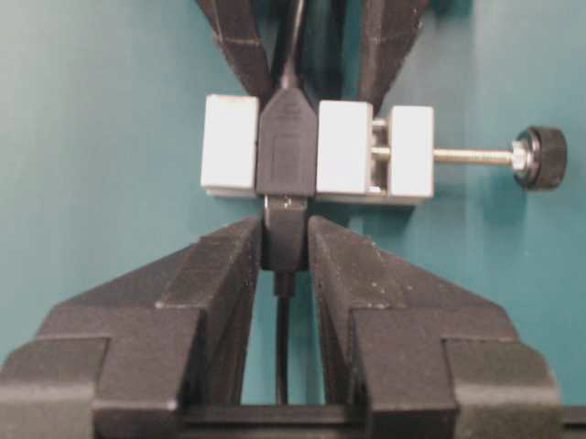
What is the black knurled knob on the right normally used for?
turning the threaded screw
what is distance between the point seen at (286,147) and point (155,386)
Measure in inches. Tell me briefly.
About 4.1 in.
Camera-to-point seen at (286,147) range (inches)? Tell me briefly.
About 6.4 in from the camera.
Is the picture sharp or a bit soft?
a bit soft
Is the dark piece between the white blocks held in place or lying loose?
held in place
